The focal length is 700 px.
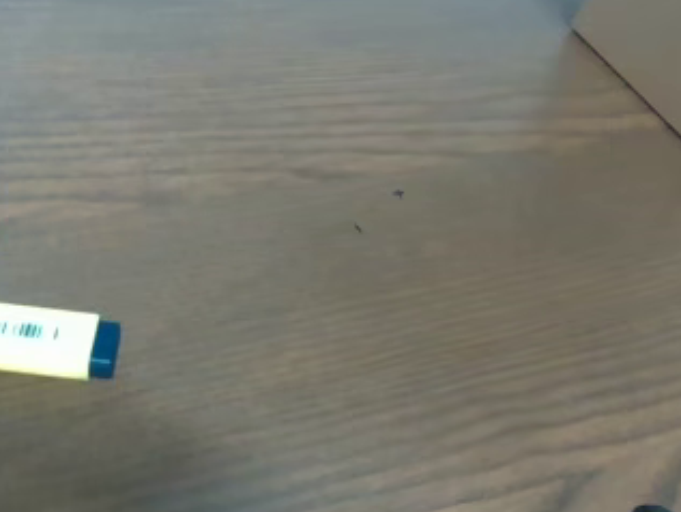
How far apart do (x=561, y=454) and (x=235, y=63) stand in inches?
11.23

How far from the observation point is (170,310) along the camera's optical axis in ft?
0.910

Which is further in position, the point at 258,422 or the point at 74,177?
the point at 74,177

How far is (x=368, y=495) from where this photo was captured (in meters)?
0.239

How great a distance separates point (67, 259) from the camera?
0.284 metres

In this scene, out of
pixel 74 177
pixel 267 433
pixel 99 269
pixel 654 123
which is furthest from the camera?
pixel 654 123

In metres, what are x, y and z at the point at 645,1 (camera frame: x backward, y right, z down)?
(-0.478, 0.198, -0.165)

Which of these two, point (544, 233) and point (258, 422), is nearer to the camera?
point (258, 422)

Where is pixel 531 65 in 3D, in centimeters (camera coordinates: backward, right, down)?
(-49.6, 13.0, -13.0)

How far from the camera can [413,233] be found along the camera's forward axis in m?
0.343

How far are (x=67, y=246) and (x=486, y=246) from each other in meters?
0.196

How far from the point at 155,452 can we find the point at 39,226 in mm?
121

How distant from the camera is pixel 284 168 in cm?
35.9

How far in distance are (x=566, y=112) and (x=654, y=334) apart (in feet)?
0.595

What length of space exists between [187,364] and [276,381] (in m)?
0.034

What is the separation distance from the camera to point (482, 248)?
0.346 m

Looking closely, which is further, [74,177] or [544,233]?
[544,233]

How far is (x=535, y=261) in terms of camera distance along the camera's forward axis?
34.8 centimetres

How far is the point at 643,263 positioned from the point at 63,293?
280mm

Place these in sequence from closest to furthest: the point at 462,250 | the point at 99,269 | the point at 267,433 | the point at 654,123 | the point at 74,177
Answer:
the point at 267,433 < the point at 99,269 < the point at 74,177 < the point at 462,250 < the point at 654,123

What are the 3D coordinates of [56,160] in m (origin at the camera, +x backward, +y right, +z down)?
(-0.327, -0.136, -0.046)

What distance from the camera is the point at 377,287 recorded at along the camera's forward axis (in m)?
0.311

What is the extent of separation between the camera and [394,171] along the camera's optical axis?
376mm
